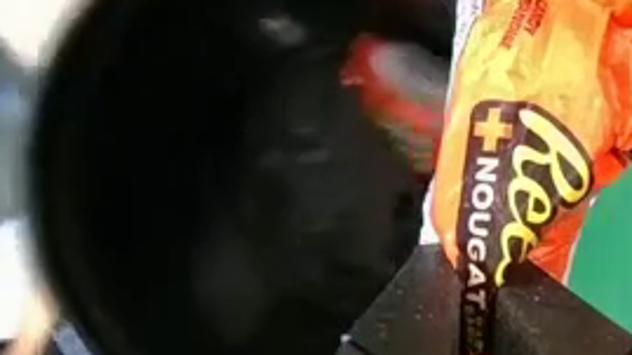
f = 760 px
farthest of the point at x=353, y=266 and the orange candy at pixel x=548, y=142 ... the point at x=353, y=266
more distant: the point at x=612, y=99 or the black cup at pixel x=219, y=165 ... the black cup at pixel x=219, y=165
greater camera distance (the point at x=52, y=191, the point at x=163, y=116) ... the point at x=163, y=116
the point at x=50, y=71 depth from viewpoint ... 21.8 cm
